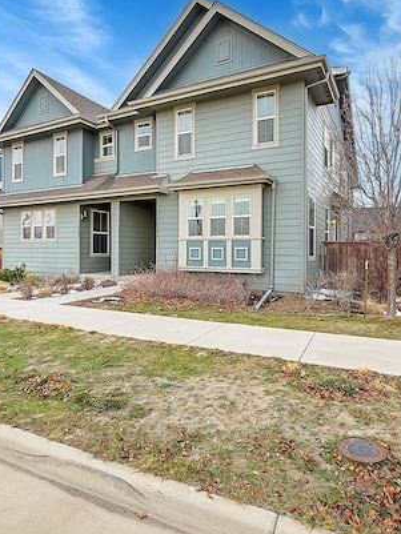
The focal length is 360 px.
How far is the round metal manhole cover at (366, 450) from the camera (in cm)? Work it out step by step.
Edges: (337, 446), (387, 455)
Physical span ~ 39.8 cm
Span in pixels = sqrt((387 - 337)**2 + (455 - 446)**2) = 51 px
Depth = focal length * physical span / span in pixels = 360 * 39.8 / 51 = 280.9 cm
